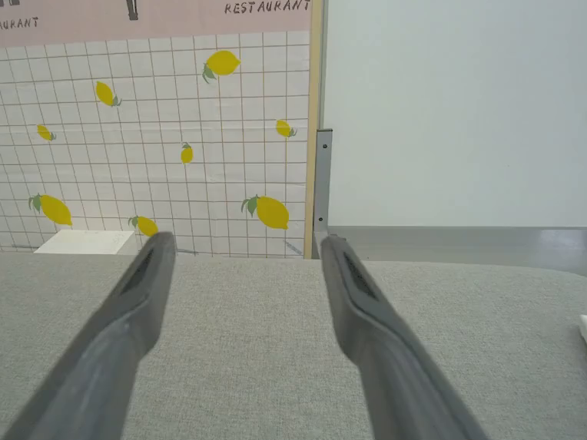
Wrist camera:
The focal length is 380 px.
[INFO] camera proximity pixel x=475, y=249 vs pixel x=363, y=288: pixel x=363, y=288
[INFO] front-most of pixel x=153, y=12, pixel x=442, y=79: pixel x=153, y=12
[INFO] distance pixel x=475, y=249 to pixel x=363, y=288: 1.231 meters
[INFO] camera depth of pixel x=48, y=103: 0.825 meters
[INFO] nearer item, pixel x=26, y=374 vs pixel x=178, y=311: pixel x=26, y=374
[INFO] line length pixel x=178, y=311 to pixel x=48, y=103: 0.769 meters
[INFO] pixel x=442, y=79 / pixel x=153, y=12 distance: 0.701 meters
